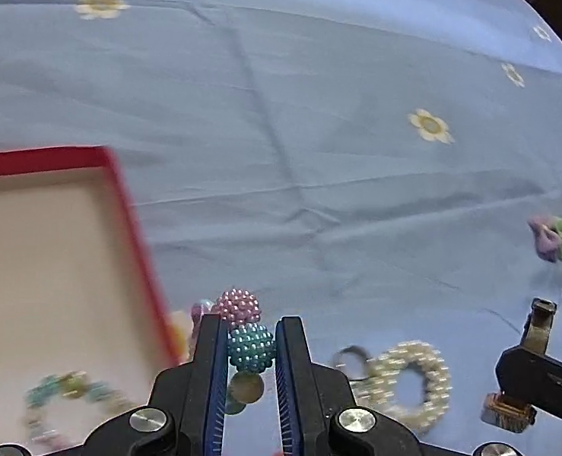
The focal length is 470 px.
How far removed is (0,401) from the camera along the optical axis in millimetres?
181

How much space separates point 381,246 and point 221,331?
9.19 inches

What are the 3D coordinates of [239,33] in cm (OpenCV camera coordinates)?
(-3.7, -18.0, 40.8)

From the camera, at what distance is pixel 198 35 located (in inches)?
15.09

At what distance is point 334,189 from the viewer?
1.131 feet

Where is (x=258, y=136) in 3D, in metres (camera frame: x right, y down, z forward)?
(-0.017, -0.068, 0.344)

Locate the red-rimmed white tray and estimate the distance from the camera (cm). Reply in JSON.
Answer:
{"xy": [42, 269], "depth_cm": 22.7}

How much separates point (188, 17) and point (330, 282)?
270 mm

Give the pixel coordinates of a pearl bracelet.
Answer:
(412, 381)

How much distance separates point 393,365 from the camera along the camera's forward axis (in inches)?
10.61

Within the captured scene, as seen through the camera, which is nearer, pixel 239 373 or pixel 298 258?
pixel 239 373

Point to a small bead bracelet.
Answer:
[64,387]

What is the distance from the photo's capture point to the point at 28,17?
1.047 ft

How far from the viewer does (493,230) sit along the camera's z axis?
0.399 meters

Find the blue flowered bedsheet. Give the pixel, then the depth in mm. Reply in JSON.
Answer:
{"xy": [271, 76], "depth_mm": 388}

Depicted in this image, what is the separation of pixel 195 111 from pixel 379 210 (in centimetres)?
15.6

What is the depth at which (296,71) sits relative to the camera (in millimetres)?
406

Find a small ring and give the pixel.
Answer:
(350, 358)

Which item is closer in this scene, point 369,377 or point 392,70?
point 369,377

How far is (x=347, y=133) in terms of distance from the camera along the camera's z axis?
0.388 metres

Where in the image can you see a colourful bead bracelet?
(249,348)

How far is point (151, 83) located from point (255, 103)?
0.082m
